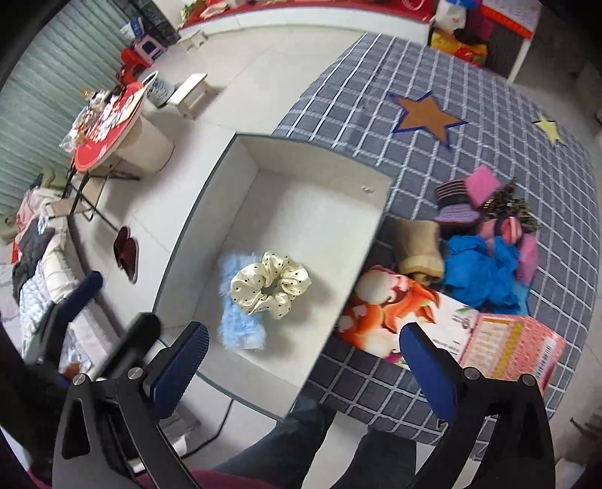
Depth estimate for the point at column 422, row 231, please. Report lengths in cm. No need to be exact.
25 centimetres.
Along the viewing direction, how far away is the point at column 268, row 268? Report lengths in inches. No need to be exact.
11 inches.
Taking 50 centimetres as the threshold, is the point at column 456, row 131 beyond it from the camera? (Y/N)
N.
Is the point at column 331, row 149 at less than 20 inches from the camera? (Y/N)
Y.
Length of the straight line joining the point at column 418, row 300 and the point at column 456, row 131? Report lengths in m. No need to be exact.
0.31 metres.
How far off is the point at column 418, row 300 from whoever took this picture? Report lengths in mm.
219 millimetres.
